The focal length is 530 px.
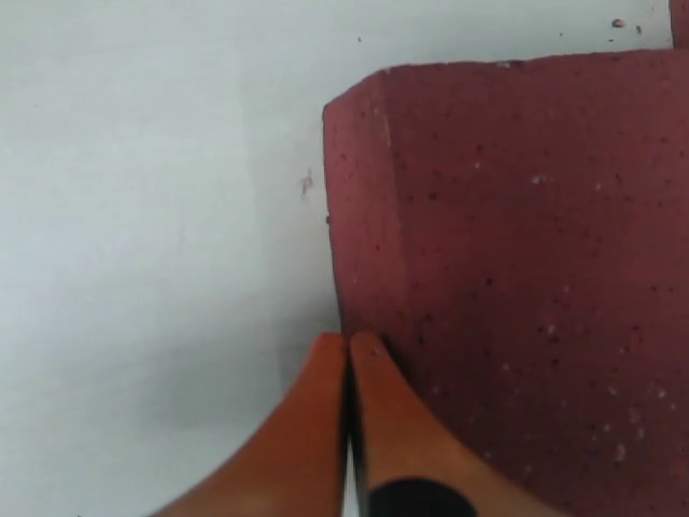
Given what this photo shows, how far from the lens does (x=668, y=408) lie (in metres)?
0.126

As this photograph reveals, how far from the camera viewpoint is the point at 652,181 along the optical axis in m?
0.120

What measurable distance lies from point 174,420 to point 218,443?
1.3cm

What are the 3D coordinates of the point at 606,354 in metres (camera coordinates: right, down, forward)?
(0.059, 0.027, 0.119)

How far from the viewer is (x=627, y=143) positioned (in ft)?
0.384

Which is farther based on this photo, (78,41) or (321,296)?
(321,296)

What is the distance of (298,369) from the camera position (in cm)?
14.9

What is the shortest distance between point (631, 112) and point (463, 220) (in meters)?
0.047

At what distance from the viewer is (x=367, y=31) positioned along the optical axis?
0.483 feet

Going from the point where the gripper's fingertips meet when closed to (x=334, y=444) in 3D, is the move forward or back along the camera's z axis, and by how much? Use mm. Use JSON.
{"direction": "back", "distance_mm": 45}

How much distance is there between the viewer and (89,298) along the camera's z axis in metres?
0.131

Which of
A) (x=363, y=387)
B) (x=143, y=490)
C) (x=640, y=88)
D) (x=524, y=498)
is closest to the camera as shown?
(x=524, y=498)

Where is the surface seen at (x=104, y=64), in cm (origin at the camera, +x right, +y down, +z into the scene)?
(-5.7, -4.1, 12.8)

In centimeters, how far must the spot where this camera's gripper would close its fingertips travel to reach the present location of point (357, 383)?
2.7

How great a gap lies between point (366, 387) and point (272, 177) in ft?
0.229

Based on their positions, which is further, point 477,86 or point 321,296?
point 321,296

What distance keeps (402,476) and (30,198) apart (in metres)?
0.107

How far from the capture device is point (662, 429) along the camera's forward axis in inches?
4.95

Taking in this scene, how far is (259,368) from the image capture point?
14.6 cm

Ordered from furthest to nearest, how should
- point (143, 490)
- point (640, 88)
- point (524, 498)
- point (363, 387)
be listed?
1. point (143, 490)
2. point (640, 88)
3. point (363, 387)
4. point (524, 498)

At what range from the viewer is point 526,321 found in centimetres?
11.2

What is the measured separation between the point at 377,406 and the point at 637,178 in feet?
0.260

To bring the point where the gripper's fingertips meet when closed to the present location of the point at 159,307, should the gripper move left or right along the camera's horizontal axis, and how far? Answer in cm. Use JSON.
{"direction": "left", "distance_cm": 4.9}

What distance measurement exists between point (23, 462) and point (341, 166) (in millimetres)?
105

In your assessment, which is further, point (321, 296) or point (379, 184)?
point (321, 296)

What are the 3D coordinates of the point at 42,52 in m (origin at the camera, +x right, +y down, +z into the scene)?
(-0.069, -0.042, 0.124)

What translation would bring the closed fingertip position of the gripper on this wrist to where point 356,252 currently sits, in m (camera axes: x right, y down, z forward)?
(0.002, -0.027, 0.009)
